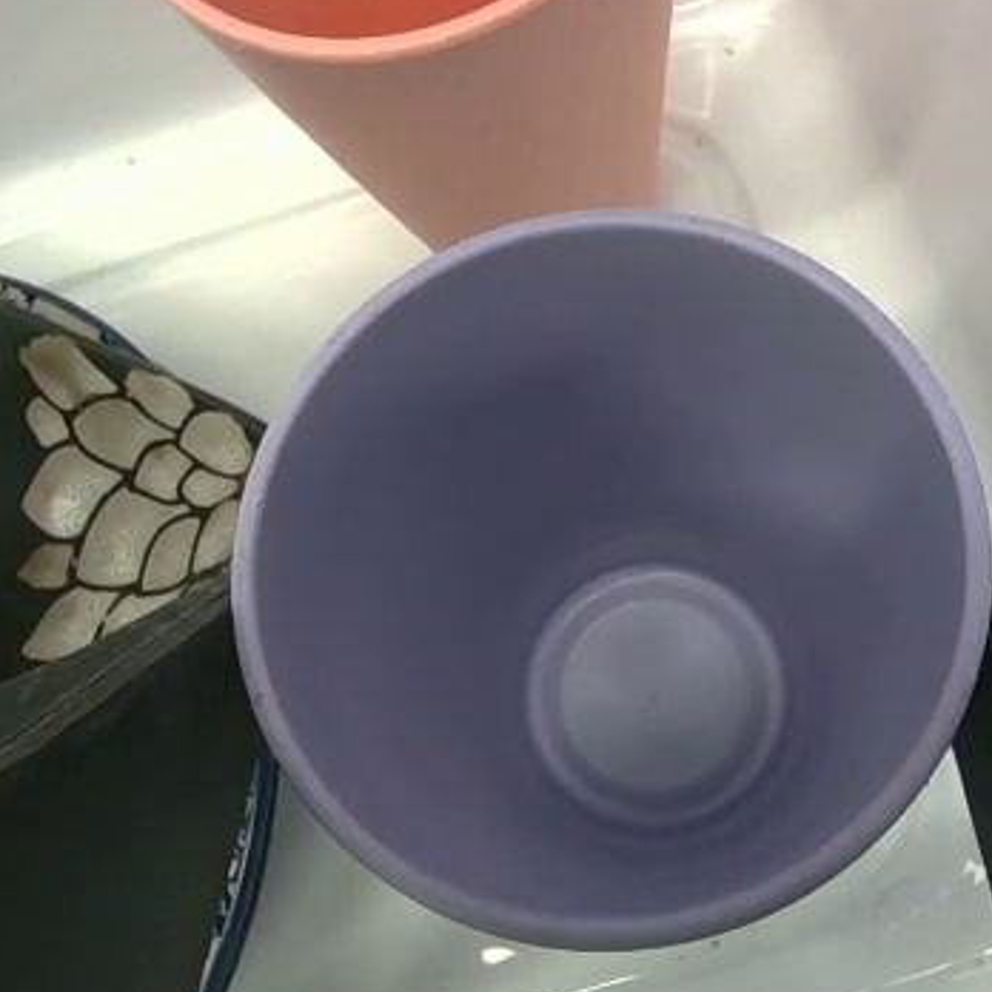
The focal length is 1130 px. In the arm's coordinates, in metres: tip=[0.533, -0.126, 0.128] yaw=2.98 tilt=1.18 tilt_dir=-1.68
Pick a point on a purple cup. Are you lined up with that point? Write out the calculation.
Purple cup: pixel (617, 551)
Spot straight below the gripper: (631, 636)
Gap right in the image ≈ -0.002 m
Gap up in the image ≈ 0.014 m
Image right, in the arm's axes = (cos(yaw), sin(yaw)) = (cos(2.98), sin(2.98)) = (-0.987, 0.161)
Image up, in the arm's axes = (-sin(yaw), cos(yaw)) = (-0.161, -0.987)
Move = gap right · image right + gap up · image up = -0.002 · (-0.987, 0.161) + 0.014 · (-0.161, -0.987) = (0.000, -0.014) m
New position = tip + move = (0.533, -0.126) + (0.000, -0.014) = (0.533, -0.140) m
Length of the move = √(0.000² + (-0.014)²) = 0.014 m
Lined up (within 0.02 m)? 0.014 < 0.02, so yes
